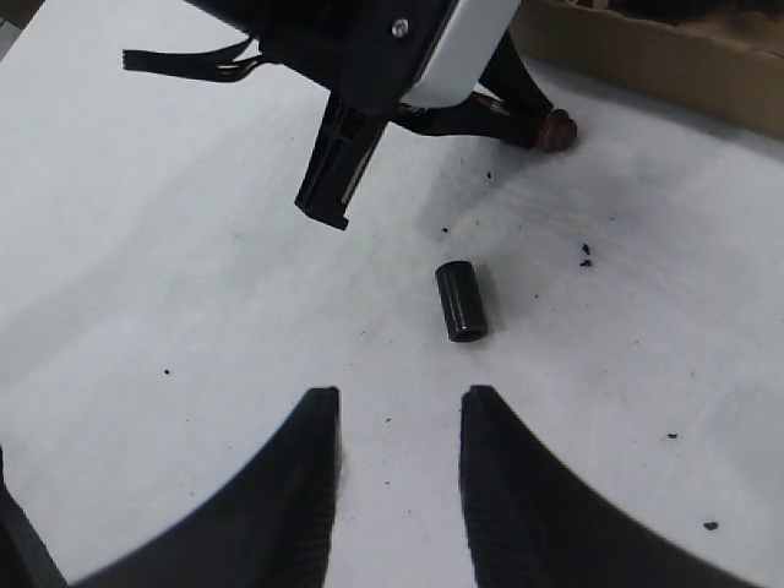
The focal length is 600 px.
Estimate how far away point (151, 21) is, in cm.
49.2
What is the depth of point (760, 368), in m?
0.215
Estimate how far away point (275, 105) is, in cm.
38.7
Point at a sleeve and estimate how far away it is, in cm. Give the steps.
Location: (459, 301)
Edge pixels: (453, 261), (470, 341)
Size in the image = √((470 − 453)² + (341 − 261)²) = 82 px
Actual size ≈ 3.8 cm
Distance from the camera = focal length × actual size ÷ size in the image = 600 × 3.8 ÷ 82 = 27.8 cm
